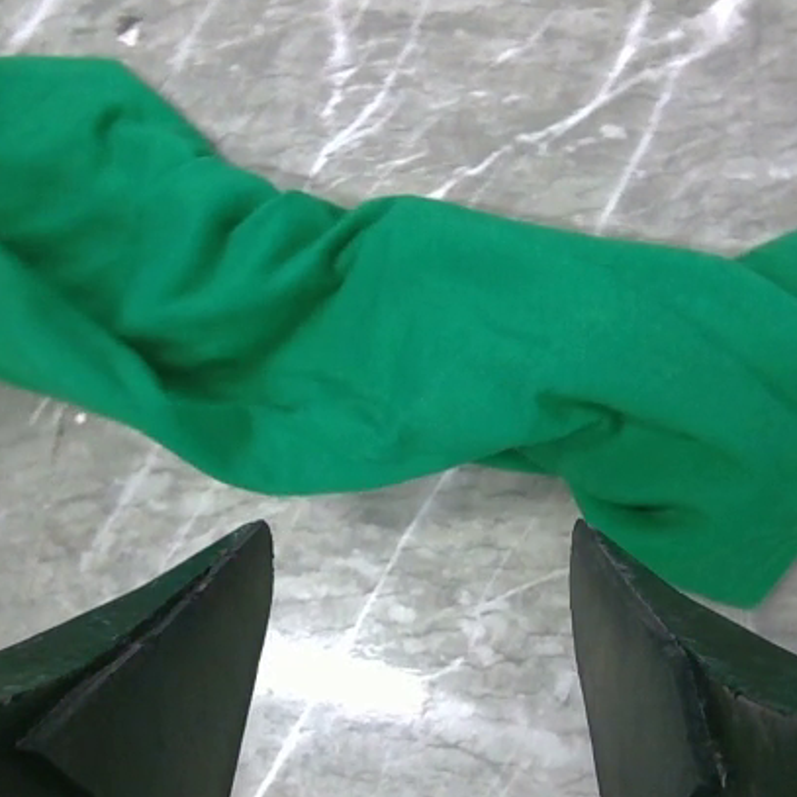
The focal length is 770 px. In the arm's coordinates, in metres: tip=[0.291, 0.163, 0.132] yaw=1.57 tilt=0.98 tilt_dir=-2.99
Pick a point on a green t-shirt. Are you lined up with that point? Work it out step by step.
Green t-shirt: pixel (392, 335)
Going straight down, the gripper lands at: (509, 532)
Error right in the image ≈ -0.038 m
Error up in the image ≈ 0.067 m
Image right, in the arm's axes = (cos(yaw), sin(yaw)) = (cos(1.57), sin(1.57)) = (0.001, 1.000)
Image up, in the arm's axes = (-sin(yaw), cos(yaw)) = (-1.000, 0.001)
Move = error right × image right + error up × image up = -0.038 × (0.001, 1.000) + 0.067 × (-1.000, 0.001) = (-0.067, -0.038) m
Goal = tip + move = (0.291, 0.163) + (-0.067, -0.038) = (0.224, 0.125) m
Length of the move = √((-0.067)² + (-0.038)²) = 0.077 m
Lined up (within 0.02 m)? 0.077 ≥ 0.02, so no
